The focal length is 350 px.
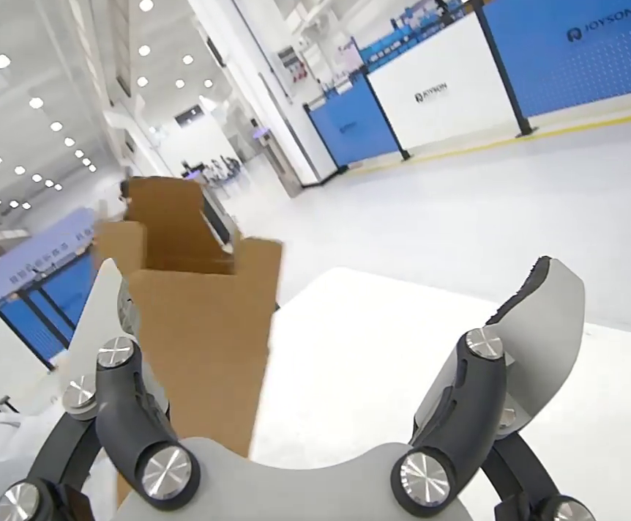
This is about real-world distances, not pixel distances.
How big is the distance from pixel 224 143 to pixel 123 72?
1.828m

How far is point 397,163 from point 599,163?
237.4cm

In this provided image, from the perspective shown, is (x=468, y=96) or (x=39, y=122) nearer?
(x=468, y=96)

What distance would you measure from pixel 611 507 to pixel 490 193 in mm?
2255

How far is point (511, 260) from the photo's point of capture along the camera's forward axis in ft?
5.307

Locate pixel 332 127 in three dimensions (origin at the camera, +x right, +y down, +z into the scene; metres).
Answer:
(0.176, -1.707, 4.447)

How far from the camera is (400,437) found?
0.456 m

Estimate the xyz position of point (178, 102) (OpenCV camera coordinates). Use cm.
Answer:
(-227.2, -254.0, 550.3)

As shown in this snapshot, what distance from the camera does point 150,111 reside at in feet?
17.814

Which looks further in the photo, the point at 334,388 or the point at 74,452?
the point at 334,388

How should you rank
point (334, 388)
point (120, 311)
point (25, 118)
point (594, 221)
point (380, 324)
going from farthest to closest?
1. point (25, 118)
2. point (594, 221)
3. point (380, 324)
4. point (334, 388)
5. point (120, 311)

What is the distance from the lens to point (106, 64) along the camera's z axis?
15.822 ft

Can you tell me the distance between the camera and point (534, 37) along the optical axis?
7.601 ft

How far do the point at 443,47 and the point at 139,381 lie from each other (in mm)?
3552

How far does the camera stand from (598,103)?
2.302 m

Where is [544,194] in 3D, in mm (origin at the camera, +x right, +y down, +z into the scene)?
(1258, -358, 1900)

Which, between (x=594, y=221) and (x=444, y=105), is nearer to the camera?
(x=594, y=221)

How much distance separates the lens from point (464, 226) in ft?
6.887

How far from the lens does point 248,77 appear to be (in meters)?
4.009

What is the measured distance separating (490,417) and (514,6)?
318.6cm

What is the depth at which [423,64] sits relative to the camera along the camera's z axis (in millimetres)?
3114

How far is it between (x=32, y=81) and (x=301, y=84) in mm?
3713

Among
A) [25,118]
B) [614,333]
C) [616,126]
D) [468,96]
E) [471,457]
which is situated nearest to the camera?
[471,457]
